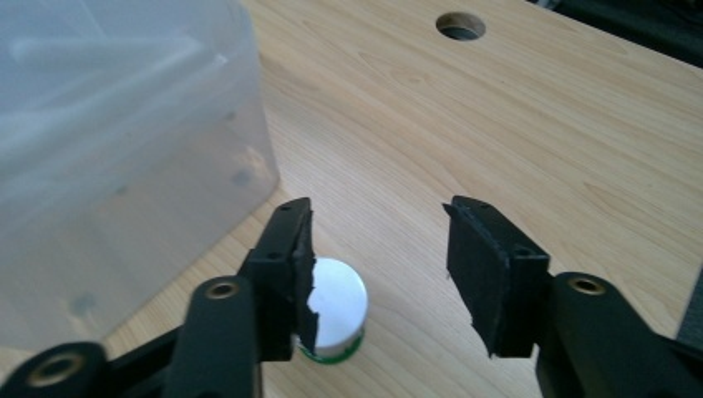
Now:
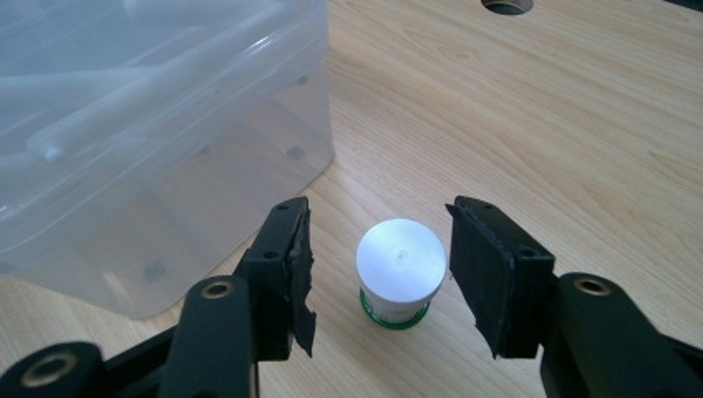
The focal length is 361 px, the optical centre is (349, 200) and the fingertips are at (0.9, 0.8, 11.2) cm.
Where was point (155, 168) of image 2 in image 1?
[64, 211]
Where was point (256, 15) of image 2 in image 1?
[173, 56]
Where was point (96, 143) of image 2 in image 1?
out of view
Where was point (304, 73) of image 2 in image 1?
[232, 110]
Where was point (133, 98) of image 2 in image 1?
[31, 145]
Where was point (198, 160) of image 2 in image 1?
[116, 199]
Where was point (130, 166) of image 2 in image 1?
[33, 211]
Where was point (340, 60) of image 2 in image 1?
[292, 82]
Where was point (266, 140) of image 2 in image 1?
[197, 174]
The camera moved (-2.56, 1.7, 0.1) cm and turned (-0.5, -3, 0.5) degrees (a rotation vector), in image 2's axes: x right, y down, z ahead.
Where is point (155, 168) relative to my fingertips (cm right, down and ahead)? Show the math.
In image 1: (64, 211)
Lens distortion: small
Without the rotation = (64, 211) rotated by (0.5, 3, -0.5) degrees = (94, 210)
Disparity in x = 94 − 155 = -61 px
Pixels from centre = 94 − 349 = -255 px
Depth = (focal length × move right − pixels from centre × move ahead) / disparity = (361 × (-2.56) − (-255) × 0.1) / (-61) = (-924.16 − (-25.5)) / (-61) = -898.66 / (-61) = 14.7 cm
Right of the camera = (x − centre x) × depth / focal length = (155 − 349) × 14.7 / 361 = -7.9 cm
Down from the camera = (y − centre y) × depth / focal length = (168 − 200) × 14.7 / 361 = -1.3 cm
From the fingertips = (right, down, depth) − fingertips = (-7.9, -1.3, 14.7) − (0.9, 0.8, 11.2) = (-8.8, -2.1, 3.5) cm
Between the fingers? no
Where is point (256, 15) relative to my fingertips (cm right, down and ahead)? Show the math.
In image 1: (173, 56)
Lens distortion: small
Without the rotation = (173, 56) rotated by (0.5, 3, -0.5) degrees = (194, 57)
Disparity in x = 194 − 256 = -62 px
Pixels from centre = 194 − 349 = -155 px
Depth = (focal length × move right − pixels from centre × move ahead) / disparity = (361 × (-2.56) − (-155) × 0.1) / (-62) = (-924.16 − (-15.5)) / (-62) = -908.66 / (-62) = 14.7 cm
Right of the camera = (x − centre x) × depth / focal length = (256 − 349) × 14.7 / 361 = -3.8 cm
Down from the camera = (y − centre y) × depth / focal length = (15 − 200) × 14.7 / 361 = -7.5 cm
From the fingertips = (right, down, depth) − fingertips = (-3.8, -7.5, 14.7) − (0.9, 0.8, 11.2) = (-4.7, -8.3, 3.5) cm
Between the fingers? no
